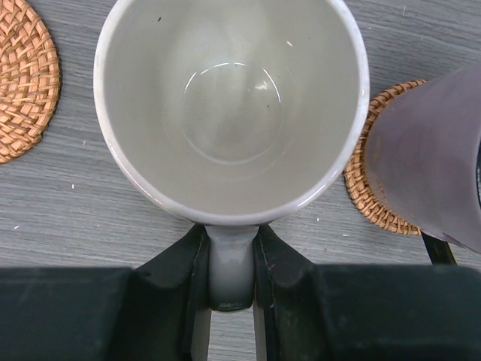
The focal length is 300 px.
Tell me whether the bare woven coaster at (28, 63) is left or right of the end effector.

left

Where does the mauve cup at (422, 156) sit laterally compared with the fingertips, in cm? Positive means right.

7.9

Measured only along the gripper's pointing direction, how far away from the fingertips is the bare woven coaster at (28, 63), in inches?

2.8

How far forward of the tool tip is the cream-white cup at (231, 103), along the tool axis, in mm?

44

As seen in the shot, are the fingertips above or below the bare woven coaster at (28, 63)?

below

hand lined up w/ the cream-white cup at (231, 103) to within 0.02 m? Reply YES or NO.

NO

